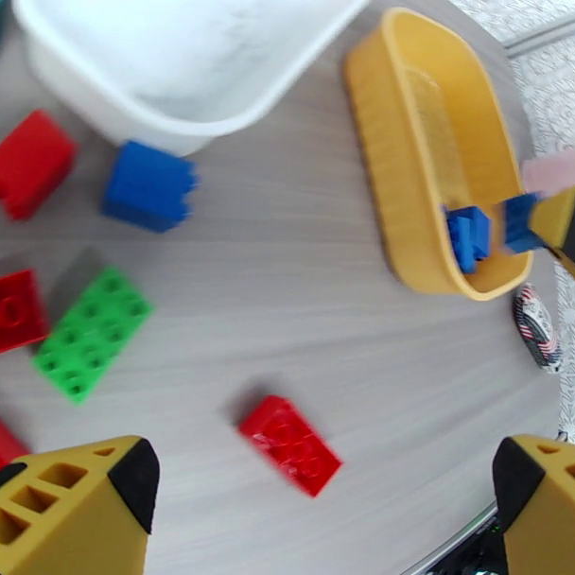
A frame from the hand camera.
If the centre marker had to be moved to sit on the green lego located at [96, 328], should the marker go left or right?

Left.

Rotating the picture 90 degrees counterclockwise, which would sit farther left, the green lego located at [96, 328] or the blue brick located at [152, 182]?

The blue brick.

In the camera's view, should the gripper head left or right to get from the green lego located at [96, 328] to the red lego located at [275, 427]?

Right.

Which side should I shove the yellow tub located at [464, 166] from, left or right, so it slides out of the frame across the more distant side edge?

Right.

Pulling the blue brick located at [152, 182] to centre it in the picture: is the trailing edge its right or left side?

Left.

